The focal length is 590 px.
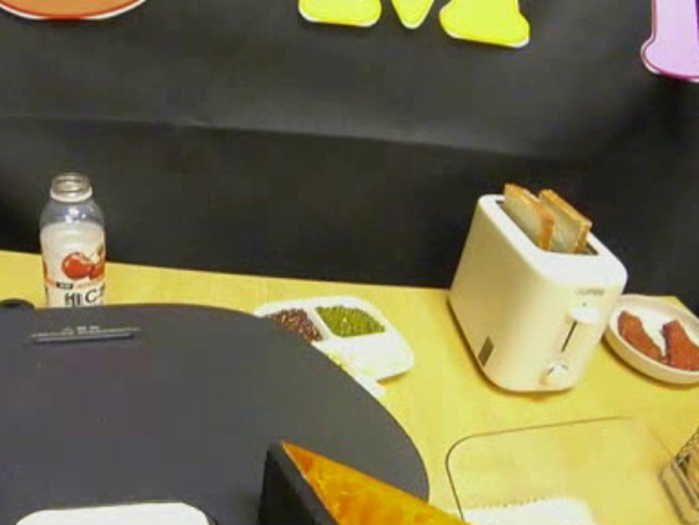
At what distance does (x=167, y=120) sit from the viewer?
689 millimetres

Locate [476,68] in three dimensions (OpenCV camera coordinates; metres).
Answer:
(0.195, -0.296, 0.767)

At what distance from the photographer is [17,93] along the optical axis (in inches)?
24.20

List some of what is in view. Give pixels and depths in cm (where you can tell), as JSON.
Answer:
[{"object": "bottle", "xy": [73, 242], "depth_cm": 49.0}, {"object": "dark rice cooker", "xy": [98, 420]}, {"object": "white toaster", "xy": [534, 300], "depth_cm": 54.5}]

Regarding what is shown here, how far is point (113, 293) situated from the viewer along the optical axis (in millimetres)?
668

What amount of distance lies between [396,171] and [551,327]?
361 mm

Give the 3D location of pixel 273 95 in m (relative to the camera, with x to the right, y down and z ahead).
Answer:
(-0.090, -0.242, 0.712)

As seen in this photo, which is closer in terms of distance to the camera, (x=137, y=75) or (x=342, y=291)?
(x=137, y=75)

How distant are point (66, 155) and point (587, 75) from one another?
0.769 metres

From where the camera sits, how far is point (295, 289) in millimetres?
750

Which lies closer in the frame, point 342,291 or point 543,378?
point 543,378

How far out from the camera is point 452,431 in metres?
0.522

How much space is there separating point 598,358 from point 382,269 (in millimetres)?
359

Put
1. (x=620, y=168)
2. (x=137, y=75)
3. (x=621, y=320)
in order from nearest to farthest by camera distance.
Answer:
1. (x=137, y=75)
2. (x=621, y=320)
3. (x=620, y=168)

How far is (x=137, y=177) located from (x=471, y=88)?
1.590 feet

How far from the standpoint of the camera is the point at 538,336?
0.552 meters

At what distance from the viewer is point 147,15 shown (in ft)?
2.037

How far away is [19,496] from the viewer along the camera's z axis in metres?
0.132
